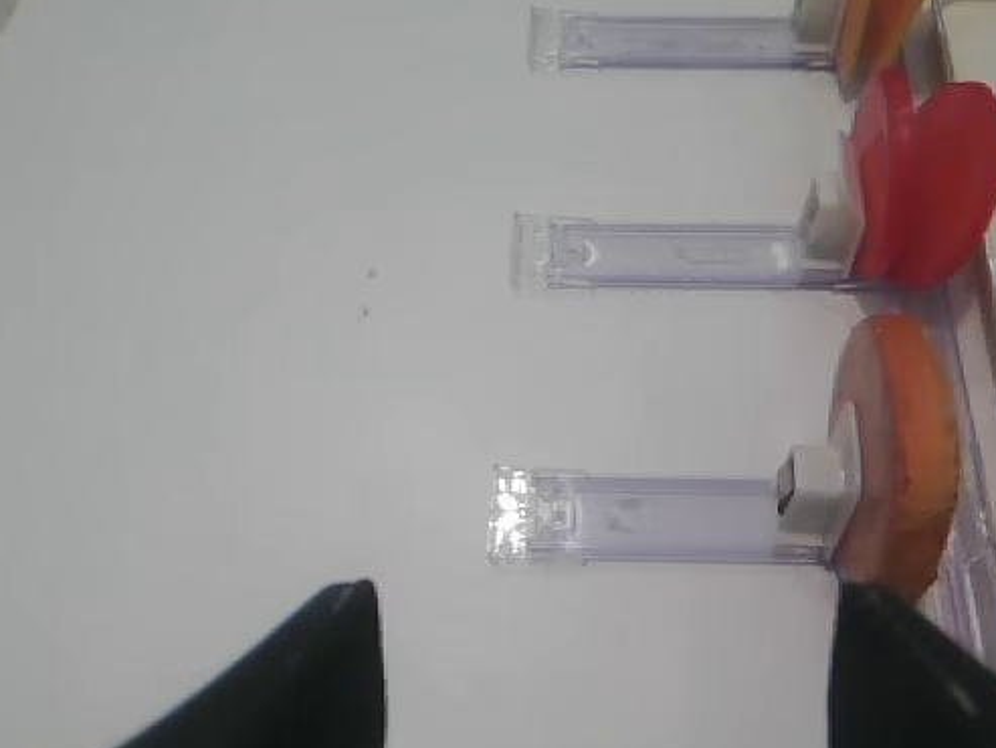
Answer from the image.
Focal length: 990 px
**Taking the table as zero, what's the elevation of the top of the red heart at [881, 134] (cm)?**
7.4 cm.

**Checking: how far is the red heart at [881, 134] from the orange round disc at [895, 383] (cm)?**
13.7 cm.

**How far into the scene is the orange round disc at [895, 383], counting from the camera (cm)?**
29.5 cm.

